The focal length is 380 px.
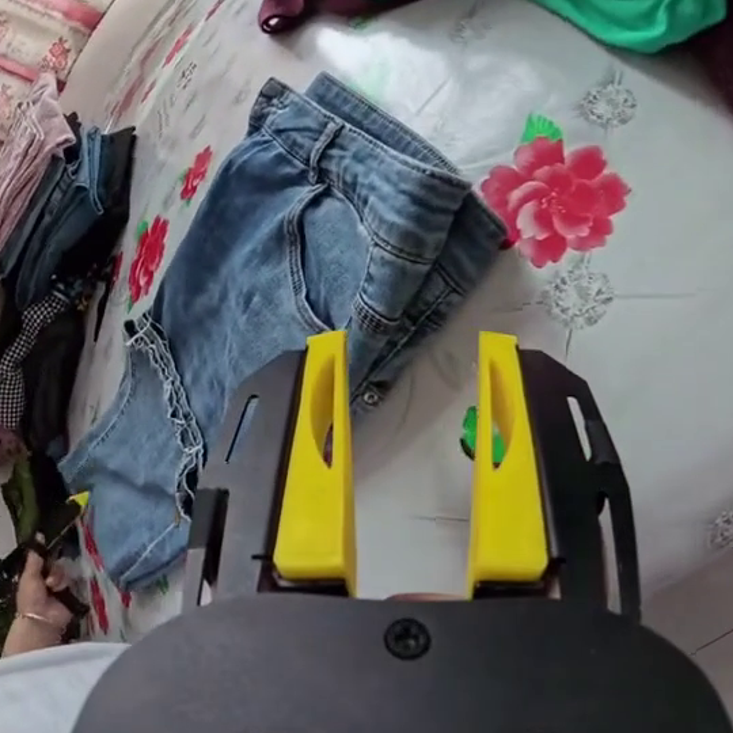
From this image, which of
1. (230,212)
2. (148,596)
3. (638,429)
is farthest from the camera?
(148,596)

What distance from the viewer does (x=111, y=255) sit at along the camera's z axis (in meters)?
0.914

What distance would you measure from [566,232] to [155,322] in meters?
0.519

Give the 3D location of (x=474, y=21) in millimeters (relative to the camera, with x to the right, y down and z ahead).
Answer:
(106, -359, 285)

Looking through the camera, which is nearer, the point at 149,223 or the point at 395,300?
the point at 395,300

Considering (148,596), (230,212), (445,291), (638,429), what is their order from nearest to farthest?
(638,429), (445,291), (230,212), (148,596)

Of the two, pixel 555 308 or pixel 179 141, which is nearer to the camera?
pixel 555 308

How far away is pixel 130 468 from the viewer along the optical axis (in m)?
0.584

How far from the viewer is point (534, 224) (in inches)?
9.56

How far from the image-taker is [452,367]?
273mm

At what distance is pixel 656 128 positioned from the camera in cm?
18.7

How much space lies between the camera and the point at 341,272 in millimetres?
284

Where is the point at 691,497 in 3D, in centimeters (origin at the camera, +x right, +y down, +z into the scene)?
(19.0, 8.1, 16.6)

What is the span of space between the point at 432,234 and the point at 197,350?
14.07 inches

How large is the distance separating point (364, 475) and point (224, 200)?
0.329 m

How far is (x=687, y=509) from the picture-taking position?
6.57 inches

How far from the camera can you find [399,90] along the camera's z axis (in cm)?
33.5

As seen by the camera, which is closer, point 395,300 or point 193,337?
point 395,300

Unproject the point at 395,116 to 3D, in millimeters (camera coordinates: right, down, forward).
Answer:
(26, -251, 332)

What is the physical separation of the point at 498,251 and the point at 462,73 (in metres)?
0.198

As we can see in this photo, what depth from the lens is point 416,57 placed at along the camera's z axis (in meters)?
0.327

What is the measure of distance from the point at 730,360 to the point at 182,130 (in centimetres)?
101.8

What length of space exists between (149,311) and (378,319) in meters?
0.424
